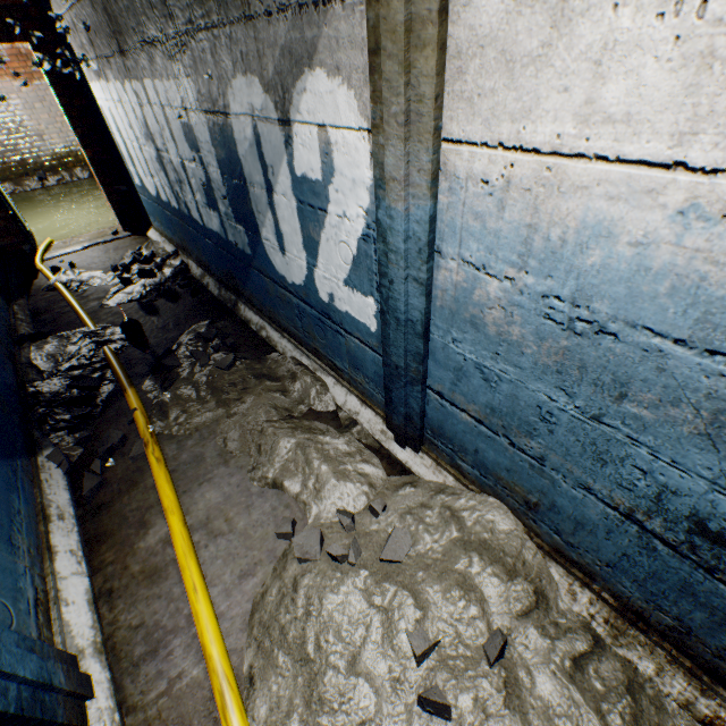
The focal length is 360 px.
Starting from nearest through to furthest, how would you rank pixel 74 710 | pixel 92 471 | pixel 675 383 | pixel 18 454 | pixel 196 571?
1. pixel 675 383
2. pixel 74 710
3. pixel 196 571
4. pixel 18 454
5. pixel 92 471

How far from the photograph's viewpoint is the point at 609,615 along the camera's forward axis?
1382 mm

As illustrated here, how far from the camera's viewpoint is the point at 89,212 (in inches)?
296

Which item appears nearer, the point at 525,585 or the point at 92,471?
the point at 525,585

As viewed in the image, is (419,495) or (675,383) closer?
(675,383)

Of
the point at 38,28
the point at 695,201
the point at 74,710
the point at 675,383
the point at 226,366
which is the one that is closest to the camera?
the point at 695,201

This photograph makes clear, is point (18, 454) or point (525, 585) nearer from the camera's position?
point (525, 585)

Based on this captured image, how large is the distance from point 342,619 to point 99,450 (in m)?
1.82

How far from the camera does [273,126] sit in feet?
5.41

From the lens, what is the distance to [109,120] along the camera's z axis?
162 inches

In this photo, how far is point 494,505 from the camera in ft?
5.42

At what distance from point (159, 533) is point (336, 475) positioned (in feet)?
3.13

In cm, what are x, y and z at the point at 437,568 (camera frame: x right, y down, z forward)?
(32, 88, 156)

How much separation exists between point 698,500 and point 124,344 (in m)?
3.73

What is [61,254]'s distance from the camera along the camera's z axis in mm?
4871

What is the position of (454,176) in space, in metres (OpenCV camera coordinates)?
(0.27, -0.54, 1.06)

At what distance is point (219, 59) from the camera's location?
174 centimetres

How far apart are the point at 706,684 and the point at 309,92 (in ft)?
8.11

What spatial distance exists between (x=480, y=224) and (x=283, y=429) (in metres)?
1.64

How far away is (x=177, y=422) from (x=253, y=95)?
6.34 feet

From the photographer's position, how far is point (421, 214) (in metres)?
1.17

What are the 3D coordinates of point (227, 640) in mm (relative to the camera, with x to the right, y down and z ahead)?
(-562, 1151, 1506)

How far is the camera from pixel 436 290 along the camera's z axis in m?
1.34
